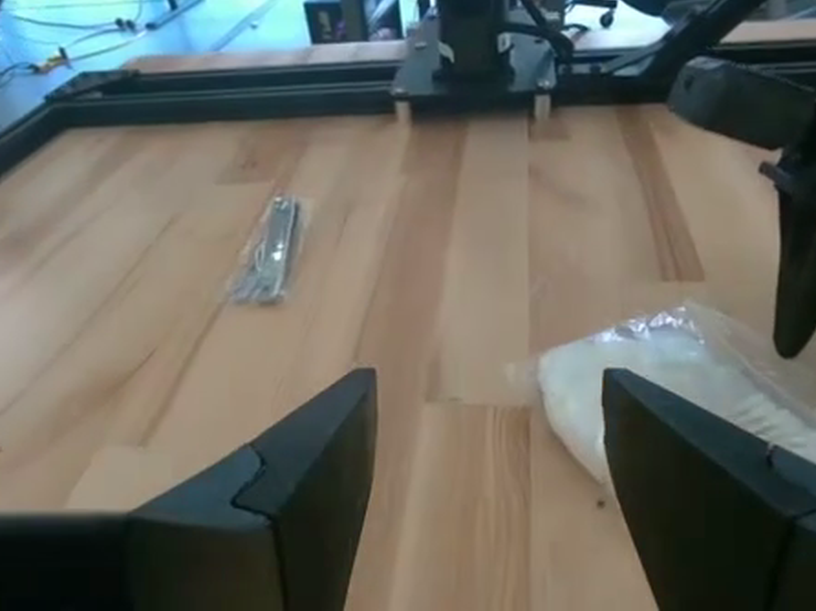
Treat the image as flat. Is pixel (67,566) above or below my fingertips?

In the image, pixel (67,566) is below the fingertips.

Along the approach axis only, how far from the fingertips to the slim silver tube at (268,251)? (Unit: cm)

Roughly 22.6 cm.

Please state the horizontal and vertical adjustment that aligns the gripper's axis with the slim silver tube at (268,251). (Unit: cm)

The alignment correction needed for the slim silver tube at (268,251) in the gripper's own frame is 11.1 cm to the left and 4.0 cm down.

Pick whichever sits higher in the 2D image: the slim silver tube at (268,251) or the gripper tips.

In the 2D image, the slim silver tube at (268,251) appears higher than the gripper tips.

